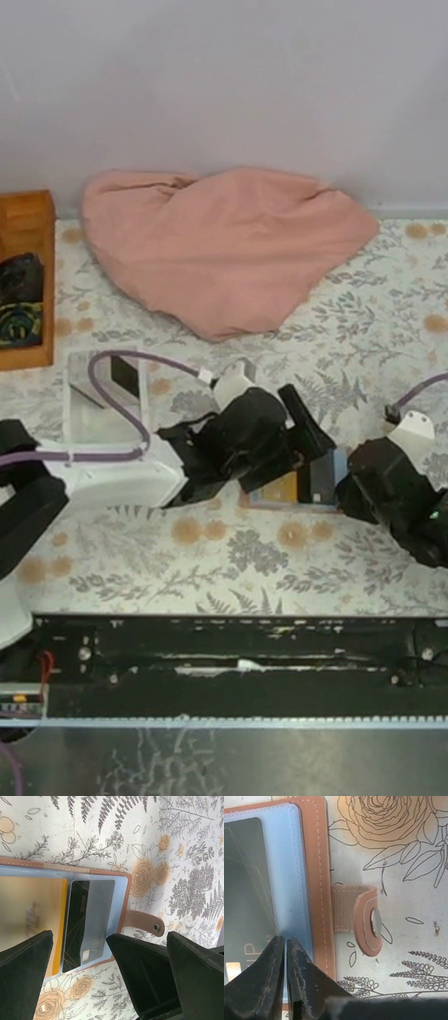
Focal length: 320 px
delta depth the silvery grey card @ x=237, y=888 vs the spot at x=228, y=1018 in centimetres? Answer: Approximately 11.2 cm
Which has the larger distance to the camera, the spot at x=435, y=891 or the spot at x=311, y=983? Answer: The spot at x=435, y=891
From the camera, how far is the spot at x=443, y=902 in centimetres? Answer: Approximately 13.8 cm
